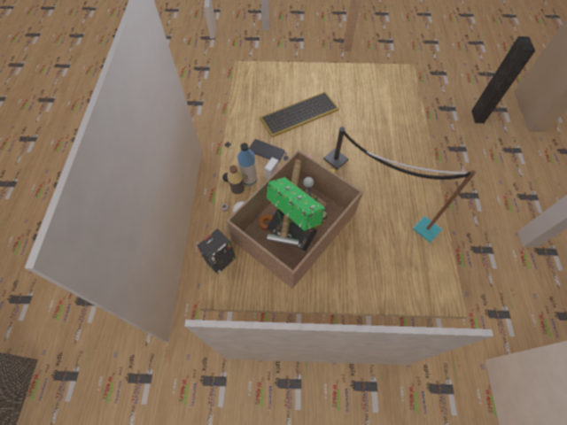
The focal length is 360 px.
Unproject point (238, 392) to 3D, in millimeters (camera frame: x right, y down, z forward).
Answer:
(-227, 916, 1829)

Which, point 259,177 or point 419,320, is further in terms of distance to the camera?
point 419,320

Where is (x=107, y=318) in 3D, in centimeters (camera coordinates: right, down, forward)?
(-98.0, 59.0, 200.7)

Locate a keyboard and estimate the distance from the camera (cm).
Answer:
(299,114), 167.5 cm

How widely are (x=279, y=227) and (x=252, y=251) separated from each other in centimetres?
13.7

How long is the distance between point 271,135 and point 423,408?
60.35 inches

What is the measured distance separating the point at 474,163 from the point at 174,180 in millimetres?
1999

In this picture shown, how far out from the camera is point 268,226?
1367mm

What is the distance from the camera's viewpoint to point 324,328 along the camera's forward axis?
3.680ft

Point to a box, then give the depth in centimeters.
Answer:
(217, 251), 119.3 centimeters

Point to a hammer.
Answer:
(286, 218)

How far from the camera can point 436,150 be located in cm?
255.4

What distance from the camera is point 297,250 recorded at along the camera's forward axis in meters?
1.37

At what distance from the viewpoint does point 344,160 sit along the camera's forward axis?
155.2cm

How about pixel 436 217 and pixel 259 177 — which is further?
pixel 259 177

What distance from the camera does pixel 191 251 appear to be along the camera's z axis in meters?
2.20

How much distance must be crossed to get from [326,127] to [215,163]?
42.54 inches

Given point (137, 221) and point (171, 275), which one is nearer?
point (137, 221)

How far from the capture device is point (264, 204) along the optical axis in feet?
4.65

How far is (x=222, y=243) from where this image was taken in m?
1.21
